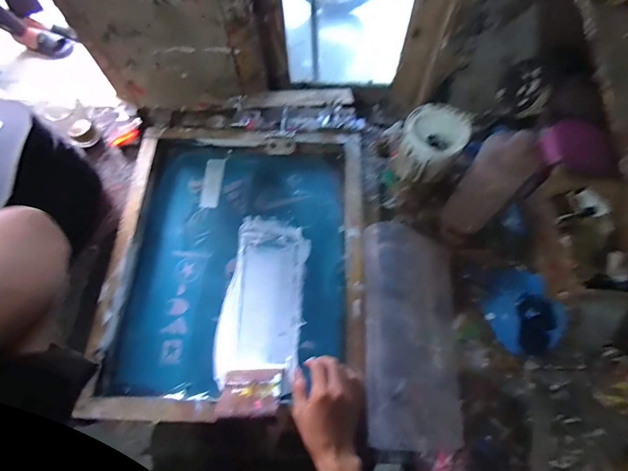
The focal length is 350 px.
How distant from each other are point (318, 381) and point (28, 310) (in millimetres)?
354

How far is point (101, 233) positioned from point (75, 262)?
0.071m

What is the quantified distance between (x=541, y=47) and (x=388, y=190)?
411mm

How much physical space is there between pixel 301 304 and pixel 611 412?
1.710ft

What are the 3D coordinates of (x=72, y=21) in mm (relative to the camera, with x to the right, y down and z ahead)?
(-489, -434, 705)

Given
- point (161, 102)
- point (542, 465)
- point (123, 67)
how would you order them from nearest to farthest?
1. point (542, 465)
2. point (123, 67)
3. point (161, 102)

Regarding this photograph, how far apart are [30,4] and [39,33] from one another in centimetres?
20.3

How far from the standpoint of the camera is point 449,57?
75.7 centimetres

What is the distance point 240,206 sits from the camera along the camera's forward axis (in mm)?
706

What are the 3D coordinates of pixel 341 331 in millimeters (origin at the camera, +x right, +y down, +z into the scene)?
(47, 165, 596)

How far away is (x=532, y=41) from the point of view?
697 millimetres

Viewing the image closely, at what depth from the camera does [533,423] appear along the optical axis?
0.534 m

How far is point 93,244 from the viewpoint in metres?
0.690

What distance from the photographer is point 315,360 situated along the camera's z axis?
528mm

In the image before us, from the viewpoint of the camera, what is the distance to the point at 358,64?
2.010m

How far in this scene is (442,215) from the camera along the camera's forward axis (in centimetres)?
66.3

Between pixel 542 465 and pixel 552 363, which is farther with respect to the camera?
pixel 552 363

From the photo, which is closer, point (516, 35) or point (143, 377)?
point (143, 377)

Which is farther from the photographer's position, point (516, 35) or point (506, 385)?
point (516, 35)

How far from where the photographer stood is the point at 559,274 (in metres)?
0.599

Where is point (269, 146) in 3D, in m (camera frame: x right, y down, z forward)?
(-0.092, -0.184, 0.715)

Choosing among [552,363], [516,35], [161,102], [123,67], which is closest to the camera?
[552,363]

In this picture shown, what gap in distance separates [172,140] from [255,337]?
17.62 inches
